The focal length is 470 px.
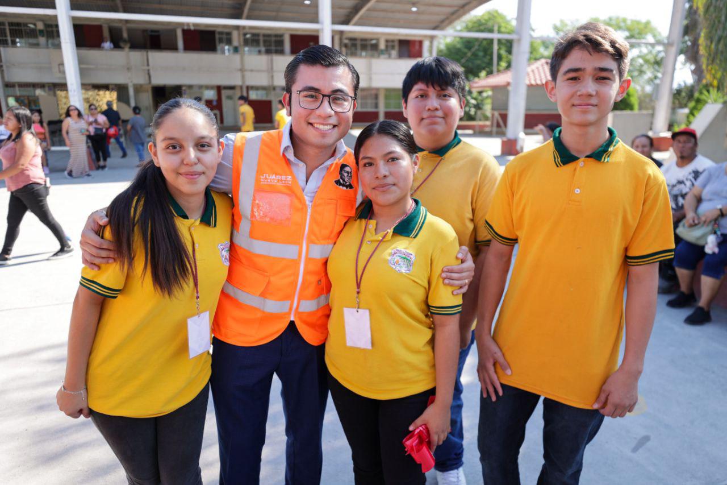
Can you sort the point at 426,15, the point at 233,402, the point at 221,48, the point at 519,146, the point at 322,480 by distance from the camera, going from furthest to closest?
1. the point at 221,48
2. the point at 426,15
3. the point at 519,146
4. the point at 322,480
5. the point at 233,402

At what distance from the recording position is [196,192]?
161 centimetres

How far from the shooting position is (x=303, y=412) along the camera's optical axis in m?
1.89

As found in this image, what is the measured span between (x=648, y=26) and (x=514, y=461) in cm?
5038

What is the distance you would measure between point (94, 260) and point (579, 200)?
1534mm

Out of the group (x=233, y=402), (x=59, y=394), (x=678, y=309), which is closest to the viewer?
(x=59, y=394)

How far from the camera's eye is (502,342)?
1.72 m

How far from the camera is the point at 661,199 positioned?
56.6 inches

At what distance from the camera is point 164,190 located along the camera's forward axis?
1597 millimetres

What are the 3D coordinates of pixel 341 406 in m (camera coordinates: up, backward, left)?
(-0.62, -1.78, 0.08)

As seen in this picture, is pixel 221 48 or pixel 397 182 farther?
pixel 221 48

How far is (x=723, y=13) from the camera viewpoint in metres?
7.93

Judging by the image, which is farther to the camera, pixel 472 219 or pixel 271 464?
pixel 271 464

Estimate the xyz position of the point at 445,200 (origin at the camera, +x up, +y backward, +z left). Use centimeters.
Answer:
(17, -190, -33)

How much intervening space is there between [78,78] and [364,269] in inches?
496

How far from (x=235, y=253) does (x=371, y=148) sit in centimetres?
65

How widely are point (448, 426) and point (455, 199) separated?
866mm

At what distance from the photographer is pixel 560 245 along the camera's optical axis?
1.54 meters

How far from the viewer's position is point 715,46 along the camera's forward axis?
8273mm

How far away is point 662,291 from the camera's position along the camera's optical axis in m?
4.60

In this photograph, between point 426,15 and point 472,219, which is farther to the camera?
point 426,15

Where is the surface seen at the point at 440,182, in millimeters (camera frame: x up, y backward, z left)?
(248, -1931, -317)

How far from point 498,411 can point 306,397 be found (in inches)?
29.1
